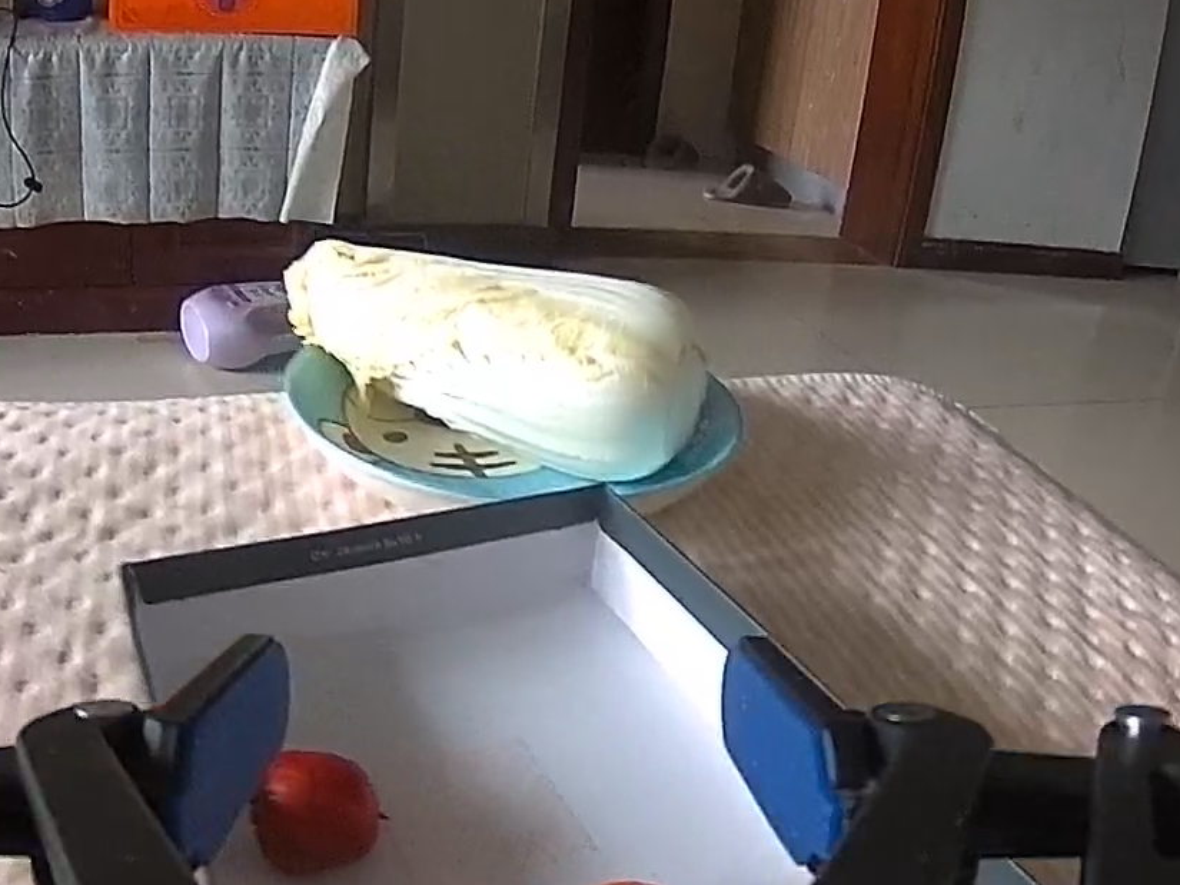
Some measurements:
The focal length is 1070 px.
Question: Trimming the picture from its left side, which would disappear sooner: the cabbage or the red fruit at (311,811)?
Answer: The red fruit

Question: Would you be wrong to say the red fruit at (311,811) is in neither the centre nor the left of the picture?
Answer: Yes

